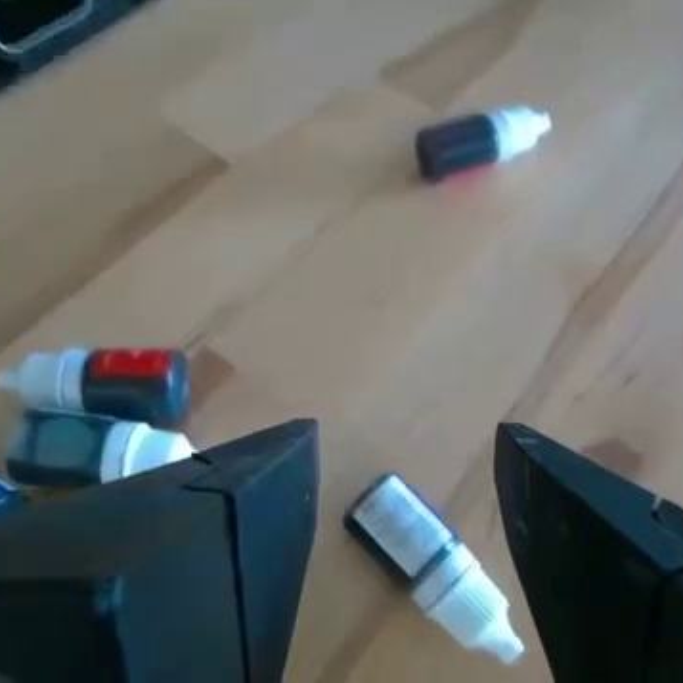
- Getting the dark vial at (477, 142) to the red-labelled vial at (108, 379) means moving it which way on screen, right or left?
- left
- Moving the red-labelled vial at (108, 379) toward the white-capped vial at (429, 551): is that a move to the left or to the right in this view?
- right
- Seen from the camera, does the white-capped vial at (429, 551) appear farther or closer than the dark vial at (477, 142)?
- closer
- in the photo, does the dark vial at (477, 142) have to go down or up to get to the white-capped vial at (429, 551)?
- down
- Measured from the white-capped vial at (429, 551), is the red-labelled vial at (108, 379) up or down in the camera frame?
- up
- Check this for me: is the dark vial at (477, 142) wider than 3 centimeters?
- no
